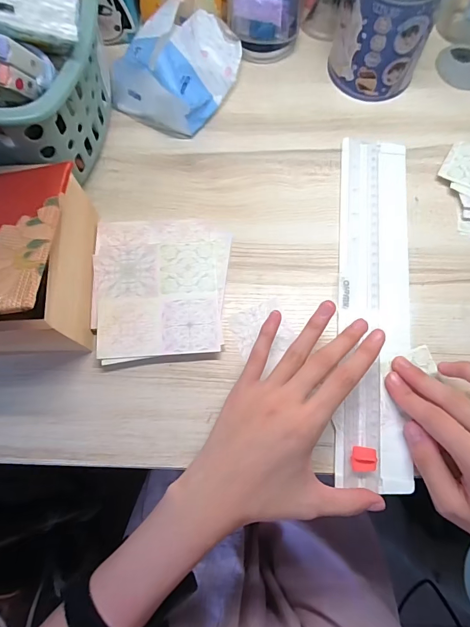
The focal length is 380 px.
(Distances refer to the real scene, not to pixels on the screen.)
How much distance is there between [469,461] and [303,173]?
28.5 centimetres

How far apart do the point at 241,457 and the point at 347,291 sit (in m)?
0.168

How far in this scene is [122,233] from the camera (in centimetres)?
35.3

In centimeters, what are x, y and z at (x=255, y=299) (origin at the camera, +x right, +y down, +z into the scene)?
(1.9, -1.1, 33.3)

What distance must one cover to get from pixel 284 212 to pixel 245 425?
207 mm

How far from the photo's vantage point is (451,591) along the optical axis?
2.356 ft

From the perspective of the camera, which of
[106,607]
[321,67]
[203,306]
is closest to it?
[106,607]

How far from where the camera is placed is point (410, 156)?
14.73 inches

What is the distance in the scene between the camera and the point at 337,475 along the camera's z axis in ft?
0.916

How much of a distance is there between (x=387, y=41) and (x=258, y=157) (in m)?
0.143

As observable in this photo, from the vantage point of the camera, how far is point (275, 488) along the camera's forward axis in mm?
242

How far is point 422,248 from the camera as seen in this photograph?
1.128ft

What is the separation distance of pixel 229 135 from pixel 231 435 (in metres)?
0.296

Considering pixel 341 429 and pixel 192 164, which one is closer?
pixel 341 429

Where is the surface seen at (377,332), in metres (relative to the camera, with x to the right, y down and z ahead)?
(0.106, 0.014, 0.276)

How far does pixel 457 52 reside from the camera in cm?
41.6

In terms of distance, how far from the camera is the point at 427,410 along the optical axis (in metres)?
0.267

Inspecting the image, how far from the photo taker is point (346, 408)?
0.295 meters

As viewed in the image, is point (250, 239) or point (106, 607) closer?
point (106, 607)

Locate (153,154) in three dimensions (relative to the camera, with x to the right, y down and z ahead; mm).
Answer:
(-79, -154, 394)

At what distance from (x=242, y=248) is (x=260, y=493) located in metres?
0.208

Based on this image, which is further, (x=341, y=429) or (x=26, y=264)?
(x=341, y=429)

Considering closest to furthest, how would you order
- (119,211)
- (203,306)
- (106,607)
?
(106,607)
(203,306)
(119,211)
